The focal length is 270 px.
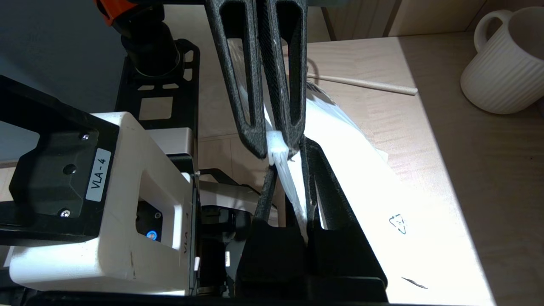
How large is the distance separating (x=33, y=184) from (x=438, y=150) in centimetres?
42.1

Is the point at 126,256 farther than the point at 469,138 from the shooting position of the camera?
No

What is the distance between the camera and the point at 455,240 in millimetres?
311

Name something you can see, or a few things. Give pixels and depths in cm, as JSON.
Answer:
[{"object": "white ribbed mug", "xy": [505, 60], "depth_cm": 32.4}, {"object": "pale table", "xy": [429, 128], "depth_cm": 37.4}]

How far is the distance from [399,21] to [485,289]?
1.217 ft

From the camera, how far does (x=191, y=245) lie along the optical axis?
43.1cm

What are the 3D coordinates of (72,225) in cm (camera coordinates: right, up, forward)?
(-13.4, -4.7, 18.2)

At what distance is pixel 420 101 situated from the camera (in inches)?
15.42

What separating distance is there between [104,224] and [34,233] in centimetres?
4.1

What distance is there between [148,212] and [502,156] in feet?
1.70

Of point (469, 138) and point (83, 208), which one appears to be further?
point (469, 138)

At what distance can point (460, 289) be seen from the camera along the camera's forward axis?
28.9 cm

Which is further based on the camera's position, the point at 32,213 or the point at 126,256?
the point at 126,256

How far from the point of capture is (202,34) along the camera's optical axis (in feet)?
5.04

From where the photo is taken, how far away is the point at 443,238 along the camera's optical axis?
0.31 meters

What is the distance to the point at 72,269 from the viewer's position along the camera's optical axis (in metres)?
0.19

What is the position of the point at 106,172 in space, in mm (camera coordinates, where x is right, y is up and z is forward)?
(-129, -14, 212)

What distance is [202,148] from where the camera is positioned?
48.48 inches
